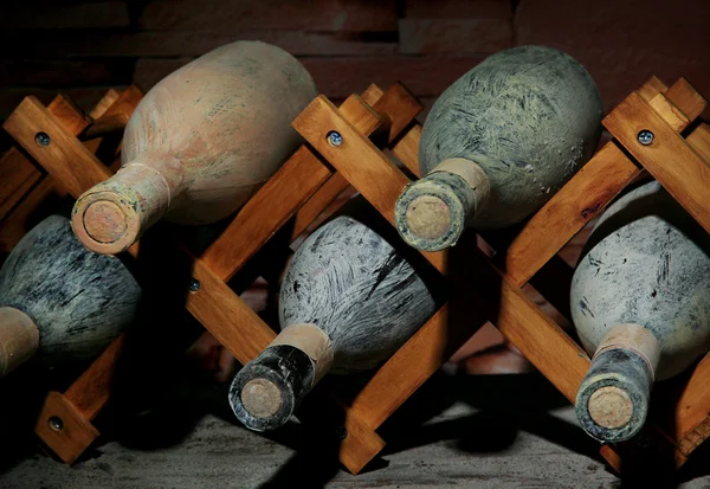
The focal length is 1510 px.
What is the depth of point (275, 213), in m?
0.686
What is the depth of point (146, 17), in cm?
87.0
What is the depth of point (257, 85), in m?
0.698
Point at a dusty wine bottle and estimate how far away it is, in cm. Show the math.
Position in the image: (198, 143)
Edges: (84, 243), (299, 63)
Size in pixels = sqrt((299 - 84)^2 + (243 - 63)^2) = 280 px
True size: about 12.6 cm
Distance from the camera = focal length * true size / size in pixels = 1510 * 12.6 / 280 = 68.0 cm
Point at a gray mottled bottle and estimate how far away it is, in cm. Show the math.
Position in the image: (334, 317)
Edges: (239, 419), (400, 242)
Size in pixels = sqrt((400 - 239)^2 + (419 - 242)^2) = 239 px
True size: about 10.7 cm
Distance from the camera = focal length * true size / size in pixels = 1510 * 10.7 / 239 = 67.6 cm
